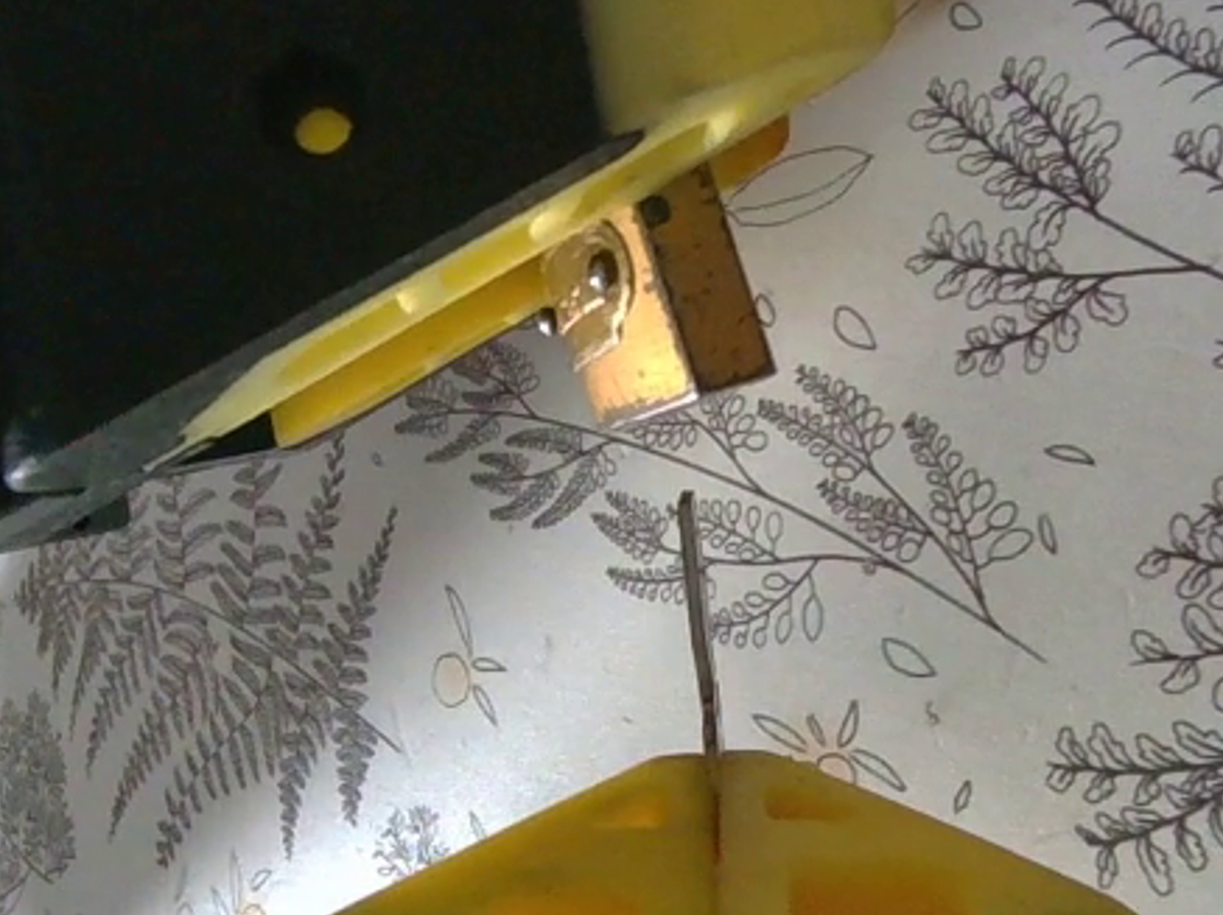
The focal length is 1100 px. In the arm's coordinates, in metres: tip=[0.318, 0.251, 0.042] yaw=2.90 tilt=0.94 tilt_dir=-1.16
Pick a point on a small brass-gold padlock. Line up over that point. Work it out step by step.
Small brass-gold padlock: pixel (645, 320)
Spot straight below the gripper: (884, 787)
Offset right in the image ~ 0.007 m (measured parallel to the ground, though from here the point appears left of the landing spot)
Offset up in the image ~ 0.038 m
Image right, in the arm's axes = (cos(yaw), sin(yaw)) = (cos(2.90), sin(2.90)) = (-0.971, 0.239)
Image up, in the arm's axes = (-sin(yaw), cos(yaw)) = (-0.239, -0.971)
Move = offset right * image right + offset up * image up = 0.007 * (-0.971, 0.239) + 0.038 * (-0.239, -0.971) = (-0.016, -0.035) m
New position = tip + move = (0.318, 0.251) + (-0.016, -0.035) = (0.302, 0.216) m
Distance to move = sqrt((-0.016)**2 + (-0.035)**2) = 0.038 m
Already lined up (within 0.02 m)? 0.038 >= 0.02, so no
